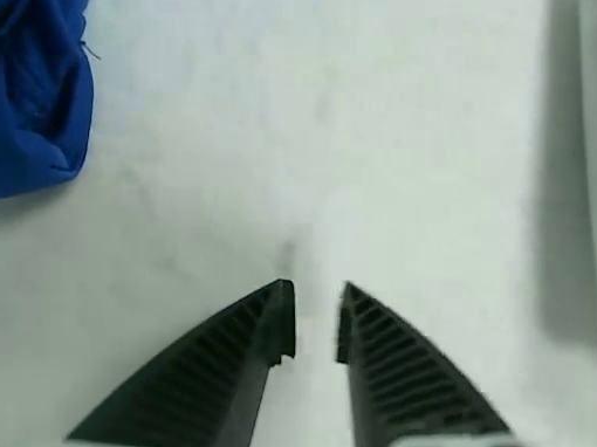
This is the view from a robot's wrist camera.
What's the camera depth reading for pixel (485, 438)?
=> 7.8 cm.
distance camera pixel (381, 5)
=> 14.8 cm.
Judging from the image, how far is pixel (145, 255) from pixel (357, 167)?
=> 6.2 cm.
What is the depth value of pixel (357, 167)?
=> 14.5 cm.
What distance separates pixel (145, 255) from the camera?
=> 14.3 cm.
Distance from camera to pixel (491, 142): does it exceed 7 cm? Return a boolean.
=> True
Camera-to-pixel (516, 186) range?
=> 14.4 cm.
